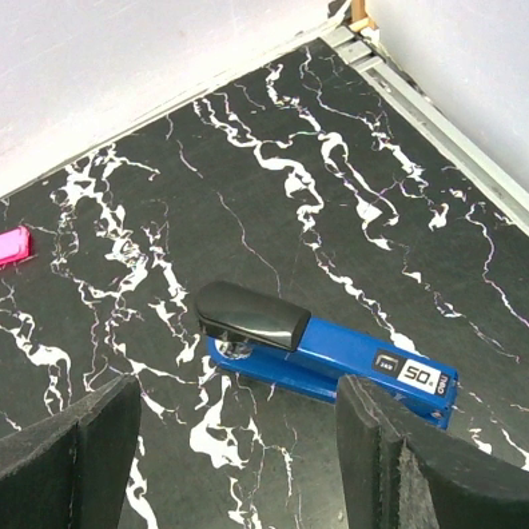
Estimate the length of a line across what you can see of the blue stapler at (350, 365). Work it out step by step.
Physical size: about 14.0 cm
Opposite edges: (198, 316), (454, 399)
Size in pixels = sqrt((454 - 198)^2 + (399 - 316)^2) = 269 px
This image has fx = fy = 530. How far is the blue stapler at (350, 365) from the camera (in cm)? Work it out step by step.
Distance from the camera = focal length * physical size / size in pixels = 530 * 14.0 / 269 = 27.6 cm
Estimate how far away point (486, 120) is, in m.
0.397
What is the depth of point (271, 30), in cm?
48.1
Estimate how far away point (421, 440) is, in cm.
9.2
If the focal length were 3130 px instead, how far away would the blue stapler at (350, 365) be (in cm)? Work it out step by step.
Distance from the camera = focal length * physical size / size in pixels = 3130 * 14.0 / 269 = 162.9 cm
